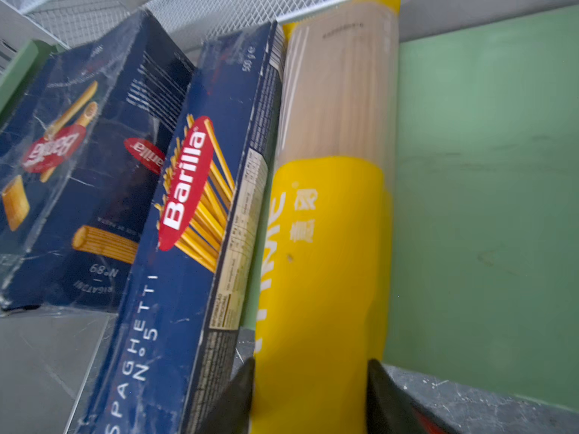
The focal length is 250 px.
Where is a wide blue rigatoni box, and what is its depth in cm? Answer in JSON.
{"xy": [61, 194], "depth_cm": 13.9}
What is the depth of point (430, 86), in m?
0.160
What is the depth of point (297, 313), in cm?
9.5
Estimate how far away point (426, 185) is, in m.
0.139
